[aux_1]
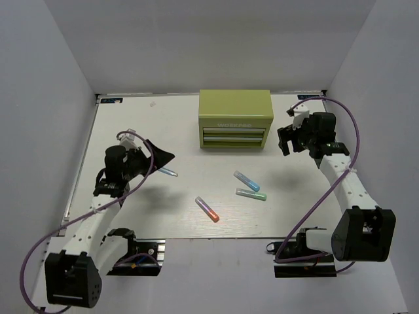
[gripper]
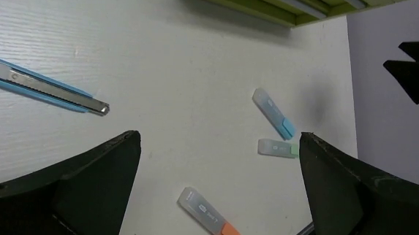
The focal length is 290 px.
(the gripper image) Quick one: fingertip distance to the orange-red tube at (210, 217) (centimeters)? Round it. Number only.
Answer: 24
